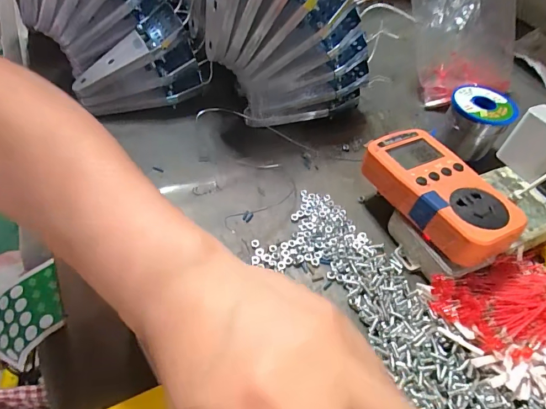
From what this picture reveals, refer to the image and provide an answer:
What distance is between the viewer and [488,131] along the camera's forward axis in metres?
0.402

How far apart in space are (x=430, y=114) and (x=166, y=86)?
32.3 centimetres

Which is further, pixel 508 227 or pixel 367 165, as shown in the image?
pixel 367 165

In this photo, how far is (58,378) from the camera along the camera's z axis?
27.0 centimetres

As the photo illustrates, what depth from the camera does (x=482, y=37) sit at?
484 mm

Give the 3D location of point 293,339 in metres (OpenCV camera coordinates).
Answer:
(0.006, 0.043, 0.123)

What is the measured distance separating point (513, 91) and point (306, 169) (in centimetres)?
36.0

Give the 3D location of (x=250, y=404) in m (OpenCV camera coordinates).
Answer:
(-0.006, 0.056, 0.110)

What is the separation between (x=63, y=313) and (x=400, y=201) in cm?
27.5

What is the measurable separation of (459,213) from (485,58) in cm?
31.9

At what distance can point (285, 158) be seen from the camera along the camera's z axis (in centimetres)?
40.4

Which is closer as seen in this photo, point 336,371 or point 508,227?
point 336,371

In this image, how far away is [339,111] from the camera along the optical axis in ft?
1.479

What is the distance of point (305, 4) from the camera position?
0.344m

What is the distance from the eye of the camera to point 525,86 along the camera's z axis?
55.4 cm

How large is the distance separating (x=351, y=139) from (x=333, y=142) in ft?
0.081

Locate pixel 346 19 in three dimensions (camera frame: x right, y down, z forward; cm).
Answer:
(7.1, -18.0, 37.0)

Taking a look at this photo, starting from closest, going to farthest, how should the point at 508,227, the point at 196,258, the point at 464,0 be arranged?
1. the point at 196,258
2. the point at 508,227
3. the point at 464,0

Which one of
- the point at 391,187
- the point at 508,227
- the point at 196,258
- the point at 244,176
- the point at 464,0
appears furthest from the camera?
the point at 464,0

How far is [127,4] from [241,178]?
23.8 centimetres

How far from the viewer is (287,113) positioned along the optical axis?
438 mm

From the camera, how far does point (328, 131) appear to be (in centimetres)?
43.5

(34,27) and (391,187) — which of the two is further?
(34,27)
